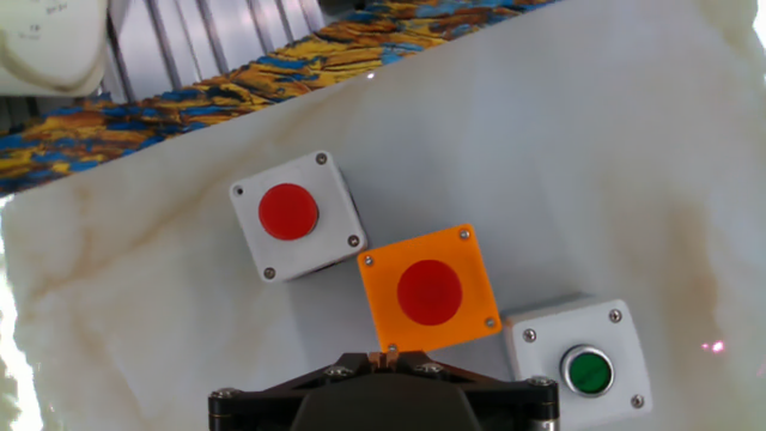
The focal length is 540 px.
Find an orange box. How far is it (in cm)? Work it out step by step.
Position in the image: (424, 273)
Edges: (371, 308), (488, 276)
Apparent size = √((488 − 371)² + (308 − 276)²) = 121 px
Physical size ≈ 7.8 cm
Depth = focal length × physical size / apparent size = 540 × 7.8 / 121 = 34.8 cm
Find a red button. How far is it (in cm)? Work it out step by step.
Position in the image: (289, 211)
Edges: (259, 211), (317, 211)
Apparent size = 317 − 259 = 58 px
Physical size ≈ 3.5 cm
Depth = focal length × physical size / apparent size = 540 × 3.5 / 58 = 32.6 cm
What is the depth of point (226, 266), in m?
0.424
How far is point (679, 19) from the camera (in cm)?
41.5
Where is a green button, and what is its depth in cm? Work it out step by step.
Position in the image: (591, 371)
Edges: (575, 358), (606, 389)
Apparent size = √((606 − 575)² + (389 − 358)²) = 44 px
Physical size ≈ 2.5 cm
Depth = focal length × physical size / apparent size = 540 × 2.5 / 44 = 30.7 cm
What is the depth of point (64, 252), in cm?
43.3
